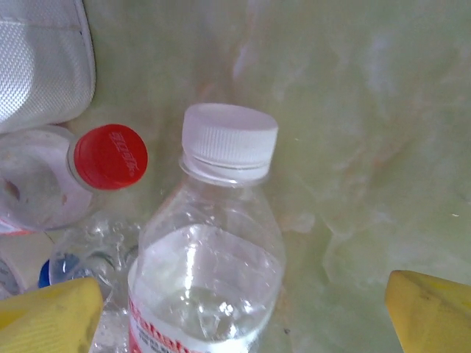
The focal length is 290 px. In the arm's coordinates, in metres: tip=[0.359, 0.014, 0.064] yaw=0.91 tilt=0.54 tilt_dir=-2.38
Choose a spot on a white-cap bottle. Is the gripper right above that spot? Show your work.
White-cap bottle: at (210, 250)
Where the gripper would land: (256, 273)
Error right in the image ≈ -0.015 m
Error up in the image ≈ 0.008 m
Image right, in the arm's axes = (cos(yaw), sin(yaw)) = (cos(0.91), sin(0.91)) = (0.614, 0.790)
Image up, in the arm's axes = (-sin(yaw), cos(yaw)) = (-0.790, 0.614)
Move = error right × image right + error up × image up = -0.015 × (0.614, 0.790) + 0.008 × (-0.790, 0.614) = (-0.016, -0.007) m
Goal = tip + move = (0.359, 0.014) + (-0.016, -0.007) = (0.343, 0.007) m
Distance to move = √((-0.016)² + (-0.007)²) = 0.017 m
Lined up (within 0.02 m)? 0.017 < 0.02, so yes
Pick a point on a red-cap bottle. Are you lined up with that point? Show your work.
Red-cap bottle: at (44, 191)
Where the gripper would land: (256, 273)
Error right in the image ≈ -0.130 m
Error up in the image ≈ 0.006 m
Image right, in the arm's axes = (cos(yaw), sin(yaw)) = (cos(0.91), sin(0.91)) = (0.614, 0.790)
Image up, in the arm's axes = (-sin(yaw), cos(yaw)) = (-0.790, 0.614)
Move = error right × image right + error up × image up = -0.130 × (0.614, 0.790) + 0.006 × (-0.790, 0.614) = (-0.085, -0.099) m
Goal = tip + move = (0.359, 0.014) + (-0.085, -0.099) = (0.274, -0.085) m
Distance to move = √((-0.085)² + (-0.099)²) = 0.130 m
Lined up (within 0.02 m)? 0.130 ≥ 0.02, so no
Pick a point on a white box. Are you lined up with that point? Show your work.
White box: at (37, 59)
Where the gripper would land: (256, 273)
Error right in the image ≈ -0.122 m
Error up in the image ≈ 0.075 m
Image right, in the arm's axes = (cos(yaw), sin(yaw)) = (cos(0.91), sin(0.91)) = (0.614, 0.790)
Image up, in the arm's axes = (-sin(yaw), cos(yaw)) = (-0.790, 0.614)
Move = error right × image right + error up × image up = -0.122 × (0.614, 0.790) + 0.075 × (-0.790, 0.614) = (-0.134, -0.050) m
Goal = tip + move = (0.359, 0.014) + (-0.134, -0.050) = (0.225, -0.036) m
Distance to move = √((-0.134)² + (-0.050)²) = 0.143 m
Lined up (within 0.02 m)? 0.143 ≥ 0.02, so no
